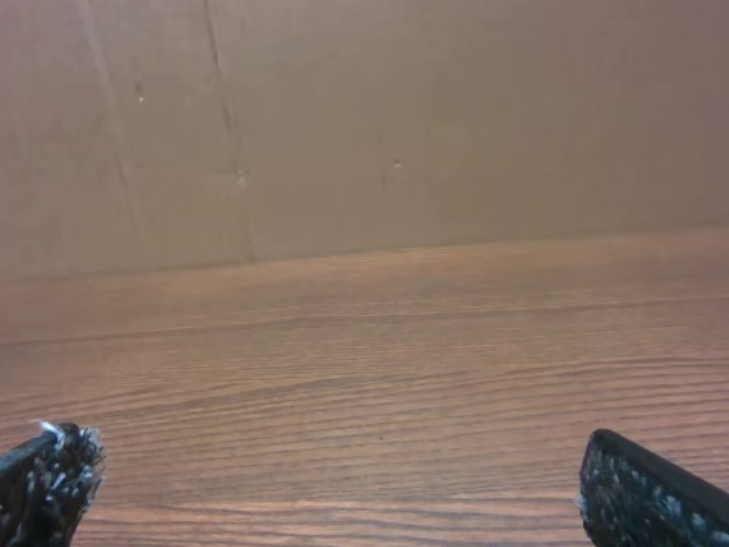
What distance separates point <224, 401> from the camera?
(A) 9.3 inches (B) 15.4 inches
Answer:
B
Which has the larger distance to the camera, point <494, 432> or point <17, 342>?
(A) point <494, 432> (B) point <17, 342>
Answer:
B
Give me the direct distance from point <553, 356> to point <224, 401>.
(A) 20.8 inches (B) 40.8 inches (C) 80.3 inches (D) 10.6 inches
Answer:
D
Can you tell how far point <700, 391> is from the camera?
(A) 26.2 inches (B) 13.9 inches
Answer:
B
